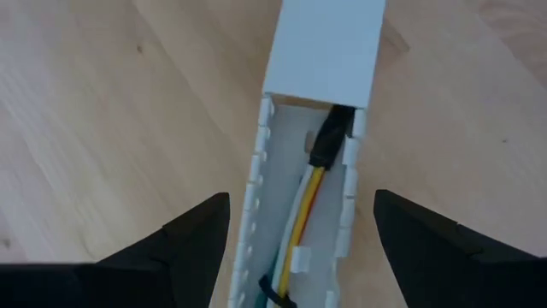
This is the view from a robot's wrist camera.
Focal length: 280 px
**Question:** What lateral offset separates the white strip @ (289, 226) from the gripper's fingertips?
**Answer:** 2 mm to the left

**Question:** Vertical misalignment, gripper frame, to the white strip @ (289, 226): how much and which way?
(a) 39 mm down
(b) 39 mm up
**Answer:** (a) 39 mm down

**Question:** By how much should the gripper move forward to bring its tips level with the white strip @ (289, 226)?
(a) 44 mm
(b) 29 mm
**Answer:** (a) 44 mm

